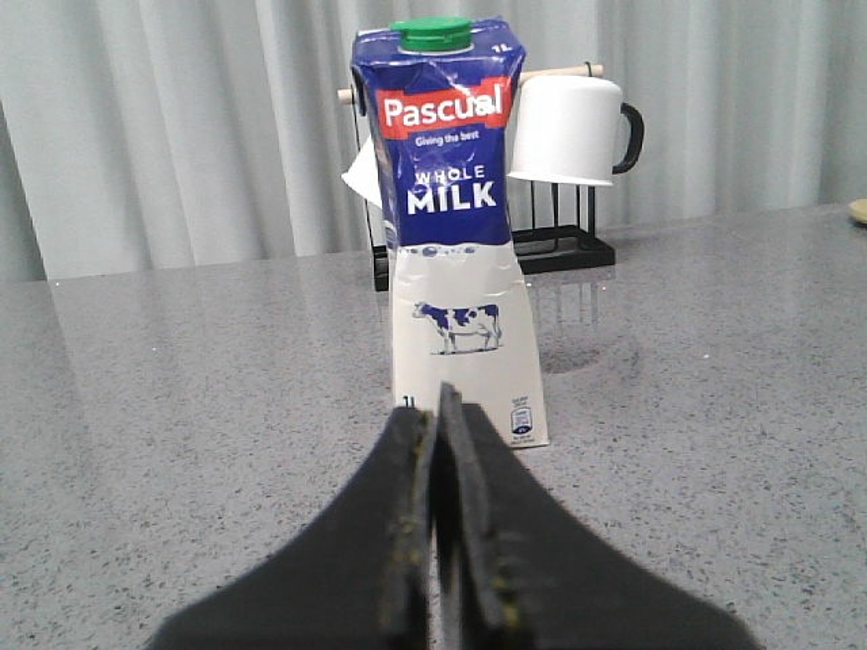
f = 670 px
| nearer of the milk carton and the cup seen at [566, 114] | the milk carton |
| width of the cup seen at [566, 114] in scene | 8 cm |
| the cup seen at [566, 114] distance from the milk carton seen at [435, 77] | 30 cm |
